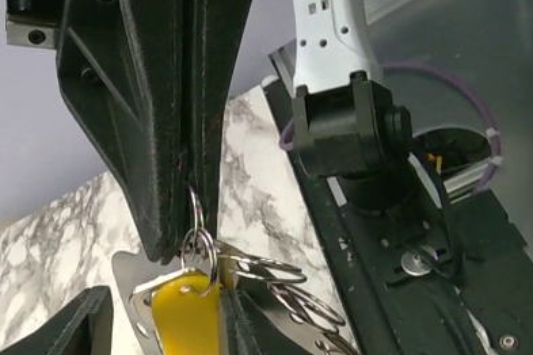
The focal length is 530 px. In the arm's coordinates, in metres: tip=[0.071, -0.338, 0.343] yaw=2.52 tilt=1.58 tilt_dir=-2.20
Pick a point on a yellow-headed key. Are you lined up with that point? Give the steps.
Yellow-headed key: at (187, 331)
Going straight down, the gripper lands at: (164, 302)
Error right in the image ≈ 0.003 m
Error up in the image ≈ -0.006 m
Image right, in the arm's axes = (cos(yaw), sin(yaw)) = (cos(2.52), sin(2.52)) = (-0.813, 0.582)
Image up, in the arm's axes = (-sin(yaw), cos(yaw)) = (-0.582, -0.813)
Move = error right * image right + error up * image up = 0.003 * (-0.813, 0.582) + (-0.006) * (-0.582, -0.813) = (0.001, 0.007) m
Goal = tip + move = (0.071, -0.338) + (0.001, 0.007) = (0.072, -0.331) m
Distance to move = sqrt(0.001^2 + 0.007^2) = 0.007 m
Lined up (within 0.02 m)? 0.007 < 0.02, so yes
